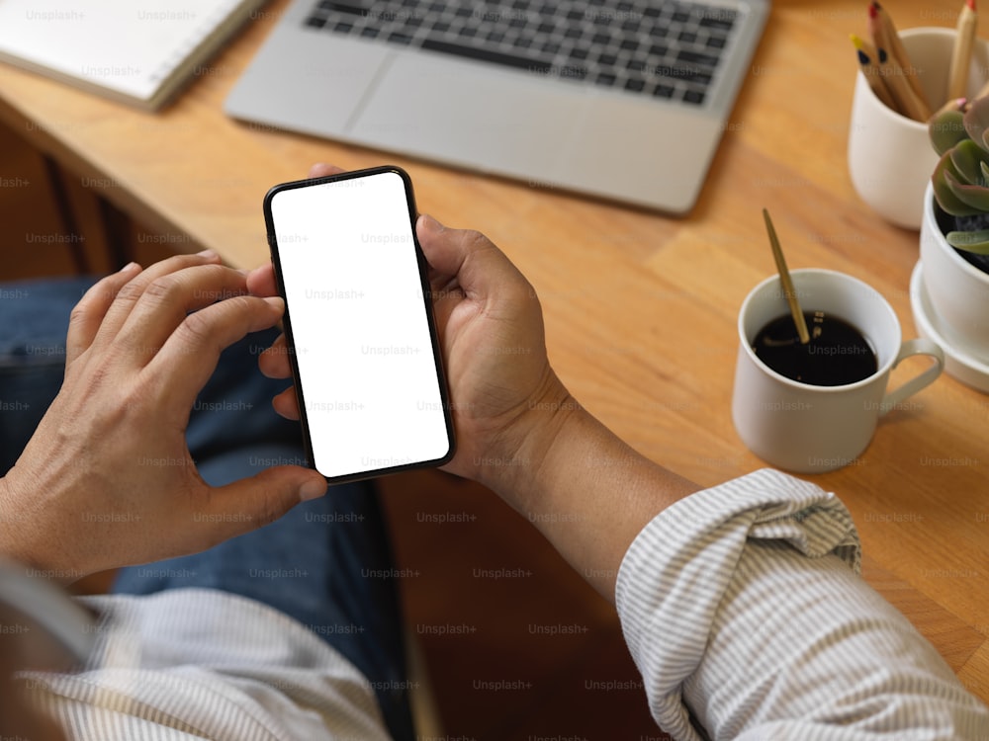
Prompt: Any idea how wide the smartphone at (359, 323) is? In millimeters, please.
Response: roughly 77 millimeters

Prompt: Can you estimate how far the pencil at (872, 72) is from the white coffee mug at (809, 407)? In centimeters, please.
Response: Close to 20.1 centimeters.

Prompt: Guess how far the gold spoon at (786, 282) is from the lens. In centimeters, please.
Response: Roughly 72.5 centimeters.

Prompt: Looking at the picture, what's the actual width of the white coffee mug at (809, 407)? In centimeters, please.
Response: Approximately 8.5 centimeters.

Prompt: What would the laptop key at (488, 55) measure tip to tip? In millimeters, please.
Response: Maybe 83 millimeters.

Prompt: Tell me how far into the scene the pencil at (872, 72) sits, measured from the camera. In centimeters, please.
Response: Looks like 77.7 centimeters.

